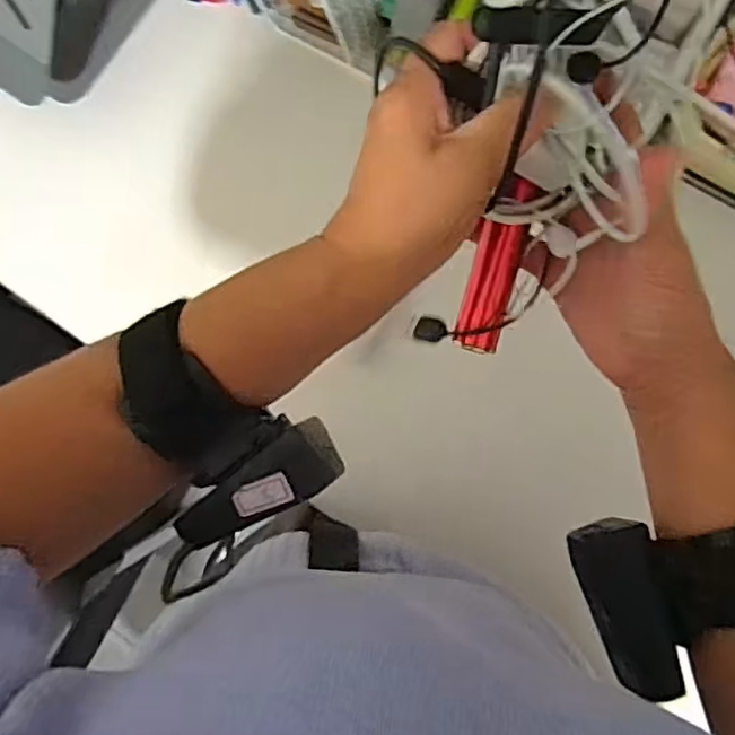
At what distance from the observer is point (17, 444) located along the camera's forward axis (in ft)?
0.970

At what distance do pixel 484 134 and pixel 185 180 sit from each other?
42.1 cm

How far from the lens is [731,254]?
0.534 m

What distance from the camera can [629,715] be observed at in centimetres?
24.7

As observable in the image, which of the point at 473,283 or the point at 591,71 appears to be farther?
the point at 473,283

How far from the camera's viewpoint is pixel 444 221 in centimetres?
27.1

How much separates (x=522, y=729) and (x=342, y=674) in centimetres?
5.5

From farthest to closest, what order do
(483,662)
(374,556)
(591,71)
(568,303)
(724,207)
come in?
(724,207)
(374,556)
(568,303)
(591,71)
(483,662)

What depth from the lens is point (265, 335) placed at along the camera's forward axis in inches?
10.94

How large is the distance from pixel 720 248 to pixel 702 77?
13.2 centimetres

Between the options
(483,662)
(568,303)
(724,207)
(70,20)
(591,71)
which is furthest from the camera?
(70,20)

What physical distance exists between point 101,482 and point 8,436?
0.040 metres

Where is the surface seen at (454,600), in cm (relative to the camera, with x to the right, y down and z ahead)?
(3.7, 9.3, 30.1)

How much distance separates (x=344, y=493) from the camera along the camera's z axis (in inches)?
23.36

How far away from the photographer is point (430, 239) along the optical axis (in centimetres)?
27.4

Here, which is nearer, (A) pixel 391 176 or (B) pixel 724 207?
(A) pixel 391 176

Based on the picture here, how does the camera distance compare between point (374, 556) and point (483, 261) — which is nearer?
point (483, 261)

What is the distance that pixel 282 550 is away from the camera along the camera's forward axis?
46.2 cm

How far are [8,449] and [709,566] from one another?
0.940ft

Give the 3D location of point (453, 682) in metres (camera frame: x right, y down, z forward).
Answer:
(0.027, 0.094, 0.227)

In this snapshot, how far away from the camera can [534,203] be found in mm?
325

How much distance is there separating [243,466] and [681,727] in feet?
0.607

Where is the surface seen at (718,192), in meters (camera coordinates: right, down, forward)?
(0.272, -0.136, 0.521)
